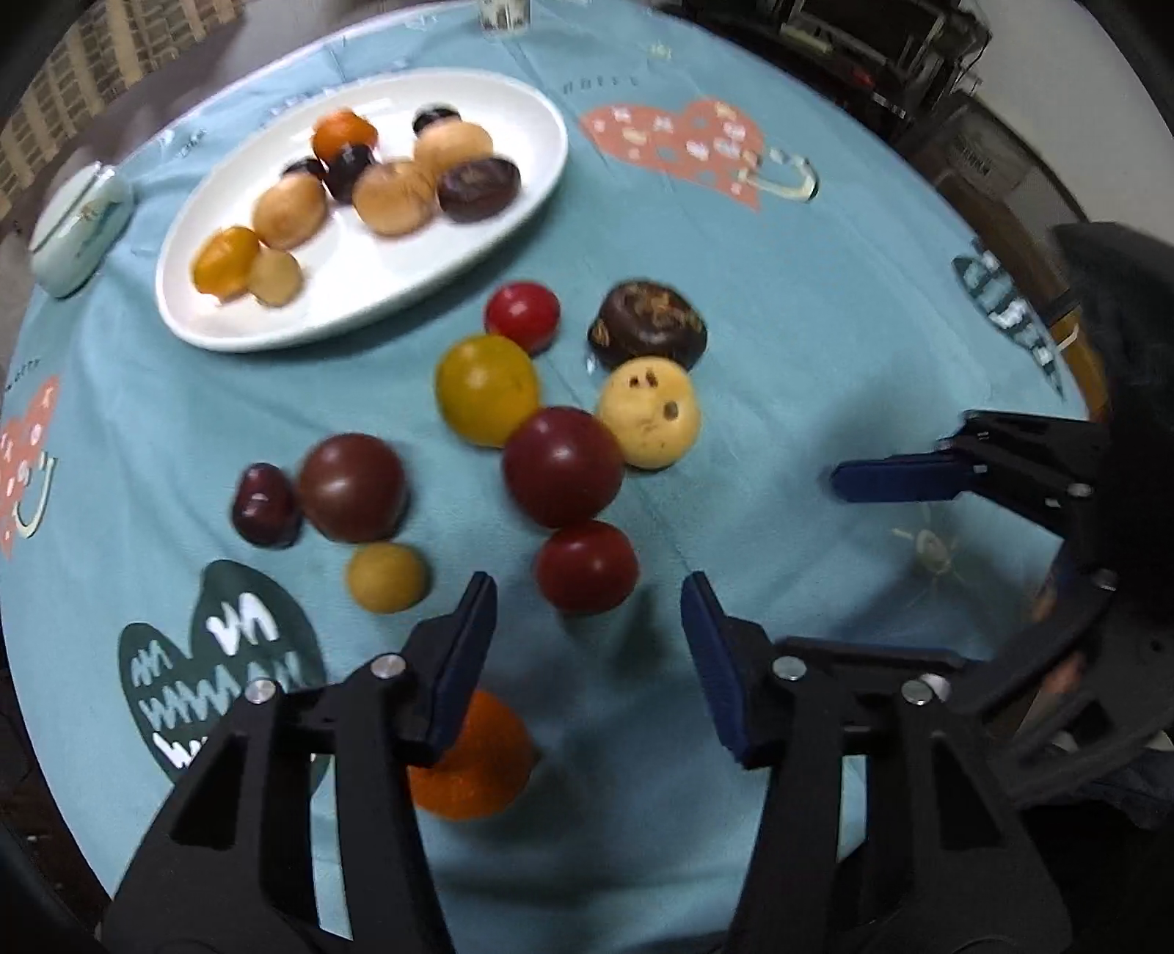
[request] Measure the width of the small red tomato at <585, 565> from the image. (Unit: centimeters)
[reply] 3
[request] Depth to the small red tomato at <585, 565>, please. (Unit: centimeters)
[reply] 13
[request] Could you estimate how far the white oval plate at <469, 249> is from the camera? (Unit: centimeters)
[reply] 16
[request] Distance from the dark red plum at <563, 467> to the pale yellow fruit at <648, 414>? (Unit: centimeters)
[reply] 3
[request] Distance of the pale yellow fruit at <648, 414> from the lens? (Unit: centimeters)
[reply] 15
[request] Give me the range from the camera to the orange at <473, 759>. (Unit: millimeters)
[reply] 99
